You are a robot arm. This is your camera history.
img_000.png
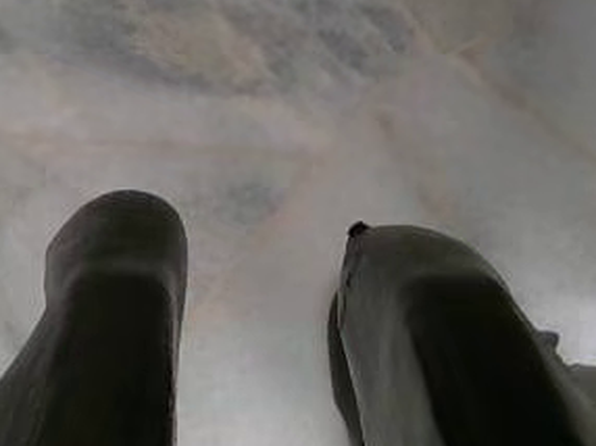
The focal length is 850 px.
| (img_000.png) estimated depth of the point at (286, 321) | 63.0 centimeters. |
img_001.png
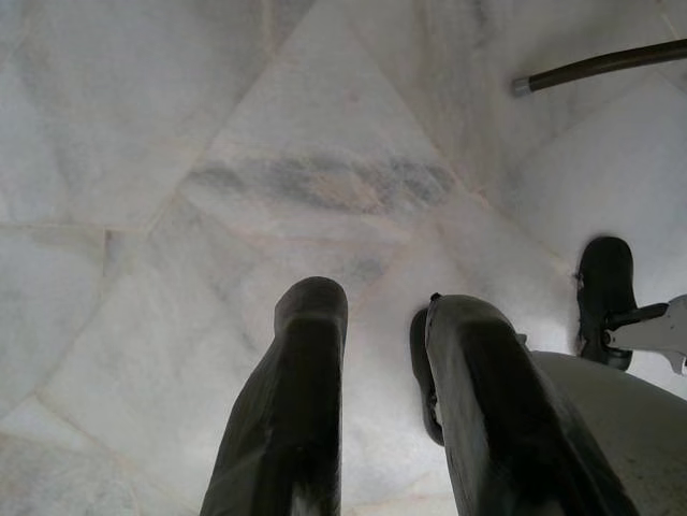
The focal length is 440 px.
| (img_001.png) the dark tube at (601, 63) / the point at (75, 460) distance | 89.1 centimeters. |
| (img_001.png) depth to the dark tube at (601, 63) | 50.8 centimeters. |
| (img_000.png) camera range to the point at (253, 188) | 62.3 centimeters. |
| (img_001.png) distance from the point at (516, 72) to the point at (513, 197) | 17.1 centimeters. |
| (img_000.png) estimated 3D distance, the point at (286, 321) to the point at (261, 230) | 6.9 centimeters. |
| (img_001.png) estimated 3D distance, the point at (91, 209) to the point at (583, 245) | 70.2 centimeters. |
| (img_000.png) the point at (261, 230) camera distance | 62.5 centimeters. |
